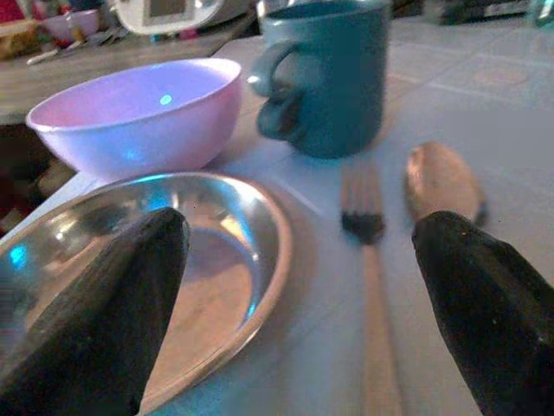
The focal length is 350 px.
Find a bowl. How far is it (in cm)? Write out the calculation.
Pixel: (162, 117)
Opposite edges: (40, 136), (239, 107)
Size in pixels = √((239 − 40)² + (136 − 107)²) = 201 px
Real size ≈ 12.1 cm
Depth = focal length × real size ÷ size in pixels = 350 × 12.1 ÷ 201 = 21.1 cm
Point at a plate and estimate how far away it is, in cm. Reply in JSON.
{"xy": [241, 244], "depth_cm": 17.9}
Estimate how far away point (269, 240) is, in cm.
16.2
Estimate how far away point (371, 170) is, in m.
0.225
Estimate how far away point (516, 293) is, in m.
0.063
